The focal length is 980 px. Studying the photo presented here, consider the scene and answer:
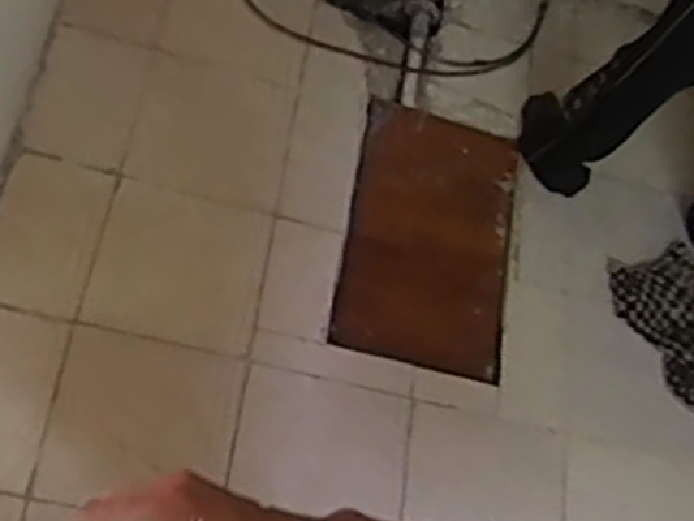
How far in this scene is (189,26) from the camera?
2.013m

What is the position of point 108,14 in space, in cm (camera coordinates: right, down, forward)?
(-48.1, -49.5, 197.1)

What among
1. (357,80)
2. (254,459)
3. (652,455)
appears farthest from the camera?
(357,80)

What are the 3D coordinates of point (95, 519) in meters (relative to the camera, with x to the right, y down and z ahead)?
(-0.138, 0.142, 0.537)

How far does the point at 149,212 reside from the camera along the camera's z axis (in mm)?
1765

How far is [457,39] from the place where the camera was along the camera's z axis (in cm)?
220.1

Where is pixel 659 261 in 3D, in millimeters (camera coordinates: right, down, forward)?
(648, 1, 2047)

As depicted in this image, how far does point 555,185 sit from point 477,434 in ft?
2.003

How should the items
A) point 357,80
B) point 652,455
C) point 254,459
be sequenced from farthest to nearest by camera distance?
point 357,80
point 652,455
point 254,459

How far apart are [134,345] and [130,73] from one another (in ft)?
1.923

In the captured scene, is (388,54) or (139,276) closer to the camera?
(139,276)

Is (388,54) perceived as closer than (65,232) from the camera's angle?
No

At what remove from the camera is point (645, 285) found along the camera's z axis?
2.009 meters

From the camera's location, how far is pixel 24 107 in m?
1.785

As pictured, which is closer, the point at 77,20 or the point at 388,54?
the point at 77,20

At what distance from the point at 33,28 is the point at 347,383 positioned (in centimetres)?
88.4

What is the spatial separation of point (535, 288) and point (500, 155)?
0.326m

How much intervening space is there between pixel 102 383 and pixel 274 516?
1113 mm

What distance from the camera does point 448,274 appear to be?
6.326 feet

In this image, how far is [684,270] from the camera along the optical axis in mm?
2063

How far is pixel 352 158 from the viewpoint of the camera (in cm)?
198.1

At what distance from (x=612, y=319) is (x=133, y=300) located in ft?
3.058

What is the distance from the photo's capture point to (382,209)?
1956mm
